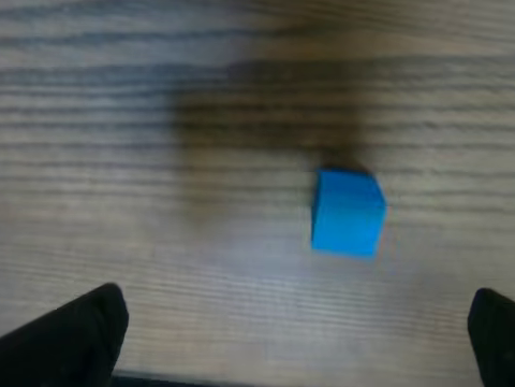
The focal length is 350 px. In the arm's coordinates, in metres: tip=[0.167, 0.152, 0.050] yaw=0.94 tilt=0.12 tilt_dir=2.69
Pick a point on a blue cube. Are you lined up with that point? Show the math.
Blue cube: at (348, 213)
Where the gripper would land: (301, 207)
Gap right in the picture ≈ 0.018 m
Gap up in the picture ≈ 0.009 m
Picture right, in the arm's axes = (cos(yaw), sin(yaw)) = (cos(0.94), sin(0.94)) = (0.590, 0.808)
Picture up, in the arm's axes = (-sin(yaw), cos(yaw)) = (-0.808, 0.590)
Move = gap right * picture right + gap up * picture up = 0.018 * (0.590, 0.808) + 0.009 * (-0.808, 0.590) = (0.003, 0.020) m
New position = tip + move = (0.167, 0.152) + (0.003, 0.020) = (0.170, 0.172) m
Distance to move = sqrt(0.003^2 + 0.020^2) = 0.02022 m
Lined up (within 0.02 m)? 0.02022 >= 0.02, so no
